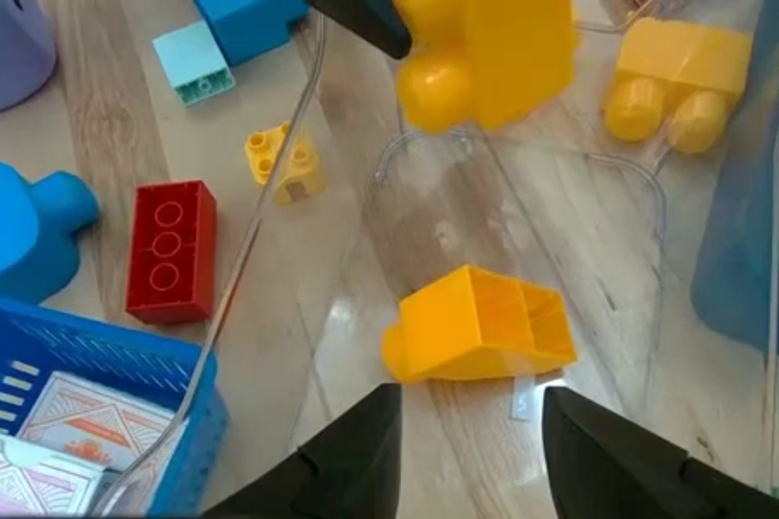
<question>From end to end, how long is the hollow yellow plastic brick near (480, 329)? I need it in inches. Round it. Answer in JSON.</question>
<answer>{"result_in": 3}</answer>
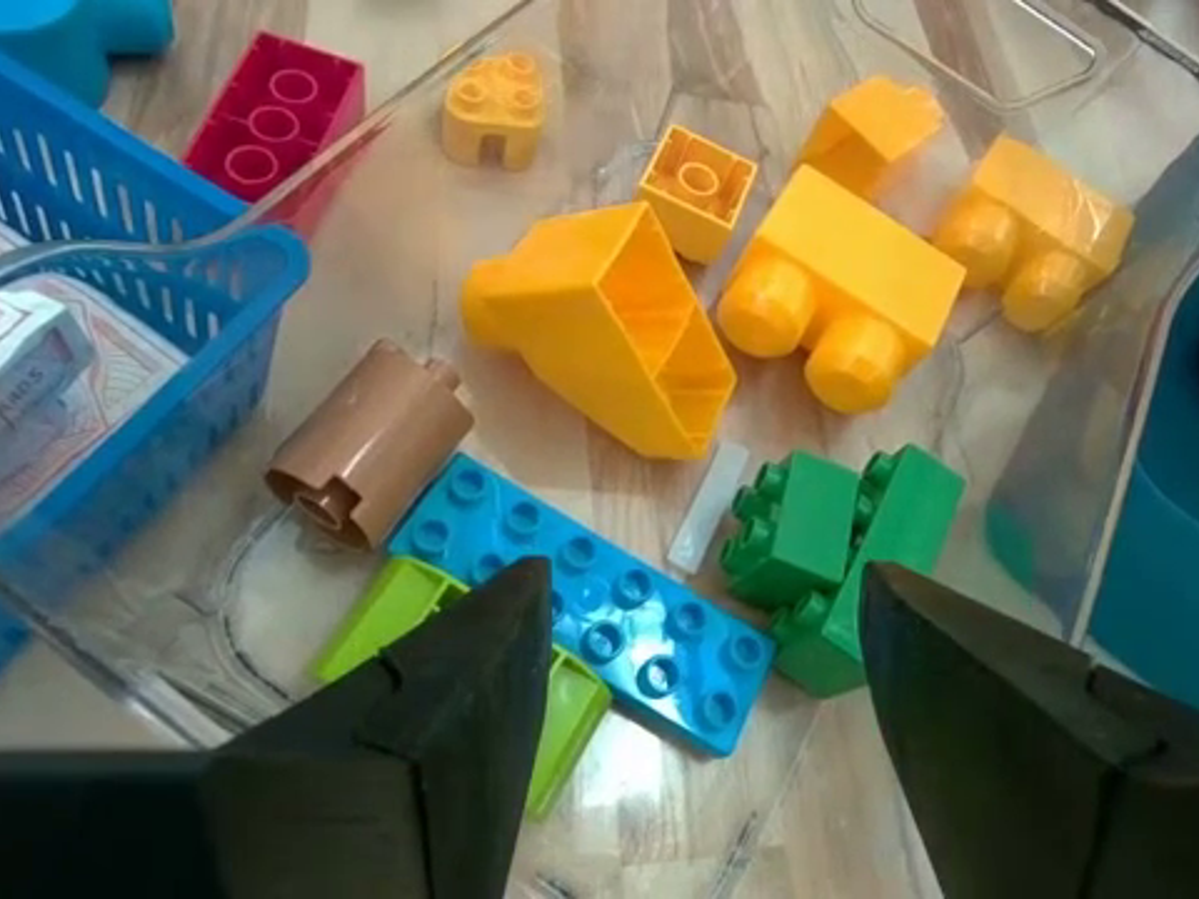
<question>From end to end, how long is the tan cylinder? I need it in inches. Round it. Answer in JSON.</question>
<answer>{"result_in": 2}</answer>
